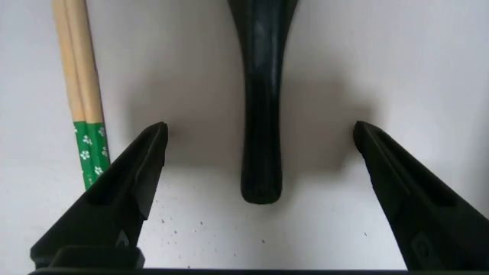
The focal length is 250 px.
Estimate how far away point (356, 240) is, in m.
0.140
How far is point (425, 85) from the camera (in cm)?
12.0
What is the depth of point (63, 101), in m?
0.123
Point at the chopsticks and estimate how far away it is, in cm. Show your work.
Position in the image: (80, 84)
Opposite edges: (67, 95), (99, 89)
Size in pixels = sqrt((99 - 67)^2 + (95 - 89)^2) = 33 px
True size: about 1.5 cm
Depth = focal length * true size / size in pixels = 250 * 1.5 / 33 = 11.4 cm
